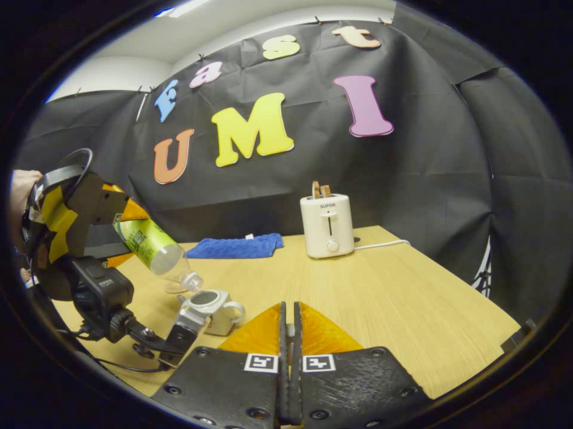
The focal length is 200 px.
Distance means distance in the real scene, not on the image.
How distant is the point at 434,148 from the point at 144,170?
1.500 m

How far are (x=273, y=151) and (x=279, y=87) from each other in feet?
1.154

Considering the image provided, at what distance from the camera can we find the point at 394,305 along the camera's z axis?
0.227 meters

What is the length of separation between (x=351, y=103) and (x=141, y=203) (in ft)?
4.208

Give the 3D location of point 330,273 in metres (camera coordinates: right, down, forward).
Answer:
(0.093, 0.139, 0.387)

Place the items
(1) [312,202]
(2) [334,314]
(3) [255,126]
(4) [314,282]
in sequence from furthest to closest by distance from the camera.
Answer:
(3) [255,126] → (1) [312,202] → (4) [314,282] → (2) [334,314]

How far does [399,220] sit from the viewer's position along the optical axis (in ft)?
2.131

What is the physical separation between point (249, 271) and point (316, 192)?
31.2 centimetres

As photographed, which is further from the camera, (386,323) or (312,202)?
(312,202)

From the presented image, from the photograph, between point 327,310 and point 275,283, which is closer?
point 327,310

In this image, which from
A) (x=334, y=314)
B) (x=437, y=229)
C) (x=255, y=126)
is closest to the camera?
(x=334, y=314)

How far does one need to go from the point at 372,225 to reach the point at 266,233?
43.0 cm

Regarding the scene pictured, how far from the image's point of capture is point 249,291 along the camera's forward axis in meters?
0.352

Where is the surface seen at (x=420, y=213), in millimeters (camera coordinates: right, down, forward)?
(497, -18, 610)

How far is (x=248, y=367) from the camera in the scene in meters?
0.055

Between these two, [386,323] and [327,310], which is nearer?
[386,323]

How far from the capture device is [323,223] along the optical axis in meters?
0.468

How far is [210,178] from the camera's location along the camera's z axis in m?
0.829

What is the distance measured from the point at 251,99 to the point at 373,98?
50.9 centimetres

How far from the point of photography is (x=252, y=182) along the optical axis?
0.773 meters

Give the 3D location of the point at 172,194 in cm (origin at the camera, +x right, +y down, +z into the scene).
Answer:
(-59.4, -13.4, 90.5)

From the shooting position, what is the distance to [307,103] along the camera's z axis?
25.90 inches

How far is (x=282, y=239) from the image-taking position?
70.9cm
